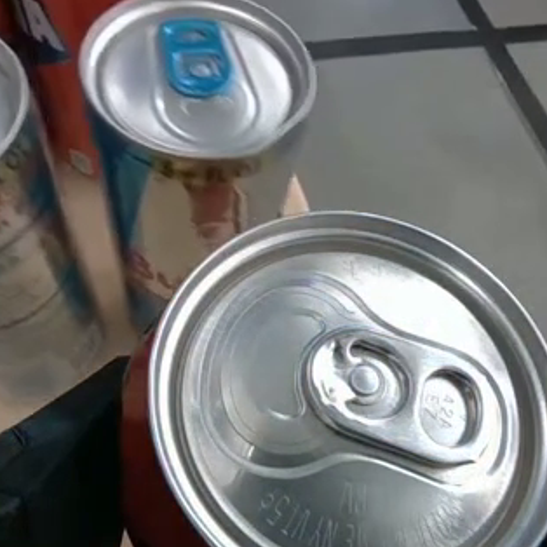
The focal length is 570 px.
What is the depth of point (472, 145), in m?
1.521
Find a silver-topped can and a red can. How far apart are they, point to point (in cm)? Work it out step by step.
Silver-topped can: at (197, 68), depth ~ 12.7 cm
Red can: at (347, 425), depth ~ 6.8 cm
Offset in the image plane ~ 7.1 cm
Depth offset = 12.7 - 6.8 = 5.9 cm
Total distance = sqrt(offset in the image plane**2 + depth offset**2) = sqrt(7.1**2 + 5.9**2) = 9.2 cm
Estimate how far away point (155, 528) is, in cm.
6.9
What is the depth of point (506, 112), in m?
1.599
